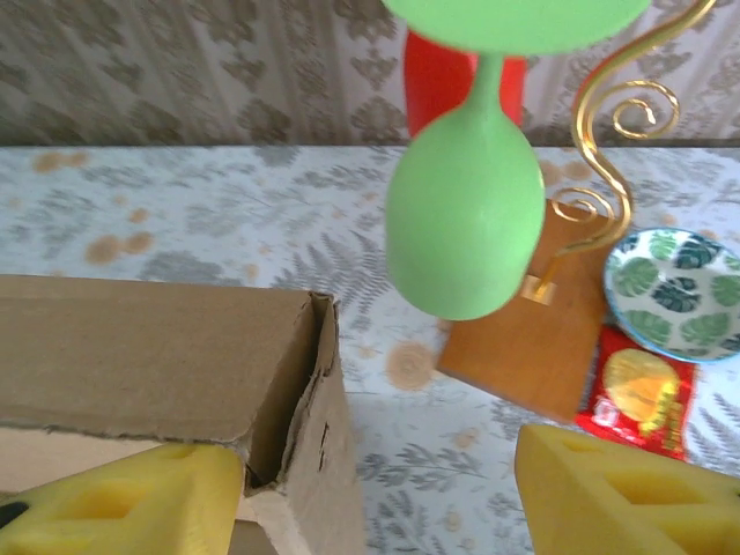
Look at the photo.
Query: Would a sideways shift to the camera's right take the gripper away from or toward the red packet @ (643, 387)?
Result: Toward.
Query: Should someone behind the camera, looking the same way, grab the leaf-print bowl @ (672, 280) with their right or left hand if they want to reach across their body?
Result: Left.
